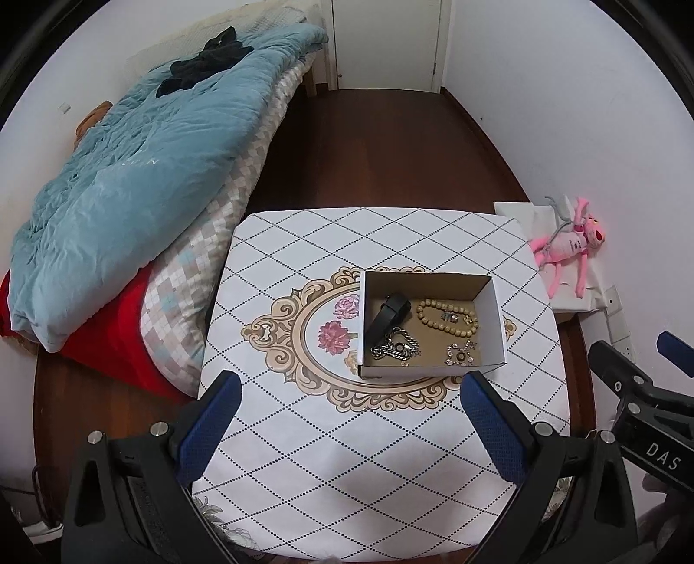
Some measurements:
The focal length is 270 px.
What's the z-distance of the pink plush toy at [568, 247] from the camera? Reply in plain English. Relative to the camera, the pink plush toy at [568, 247] sits at a depth of 636 mm.
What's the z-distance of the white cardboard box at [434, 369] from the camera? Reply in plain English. Relative to the camera, the white cardboard box at [434, 369] sits at a depth of 287 mm.
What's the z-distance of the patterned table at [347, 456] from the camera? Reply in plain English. Relative to the camera, the patterned table at [347, 456] sits at a depth of 293 mm.
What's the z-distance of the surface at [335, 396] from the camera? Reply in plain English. Relative to the camera, the surface at [335, 396] sits at a depth of 329 mm.
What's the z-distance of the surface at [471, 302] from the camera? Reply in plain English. Relative to the camera, the surface at [471, 302] sits at a depth of 378 mm.
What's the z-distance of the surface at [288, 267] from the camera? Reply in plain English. Relative to the camera, the surface at [288, 267] sits at a depth of 419 mm.
